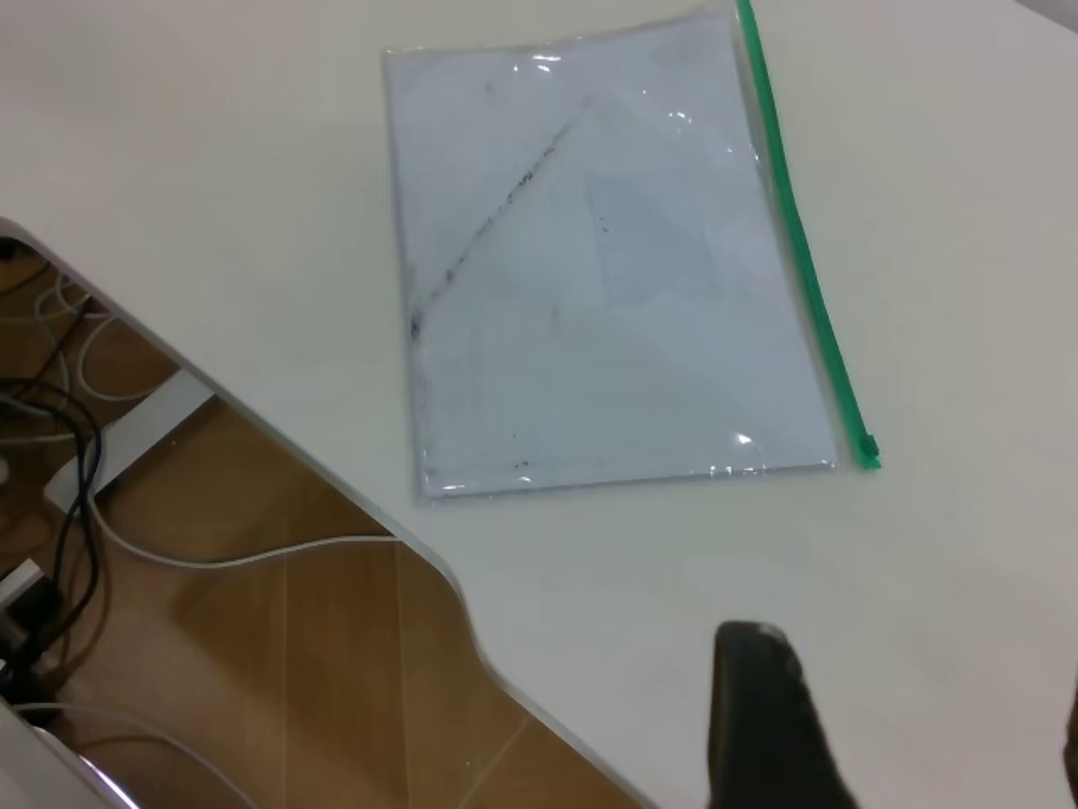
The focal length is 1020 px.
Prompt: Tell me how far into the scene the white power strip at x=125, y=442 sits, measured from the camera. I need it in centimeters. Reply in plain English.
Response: From the viewpoint of this photo, the white power strip at x=125, y=442 is 146.6cm away.

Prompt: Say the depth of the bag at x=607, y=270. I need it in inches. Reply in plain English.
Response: Looking through the camera, the bag at x=607, y=270 is about 22.9in away.

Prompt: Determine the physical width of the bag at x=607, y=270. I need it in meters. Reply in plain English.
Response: The width across the bag at x=607, y=270 works out to 0.220m.

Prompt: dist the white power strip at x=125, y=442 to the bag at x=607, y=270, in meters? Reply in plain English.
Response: The vector from the white power strip at x=125, y=442 to the bag at x=607, y=270 has a length of 1.086m.

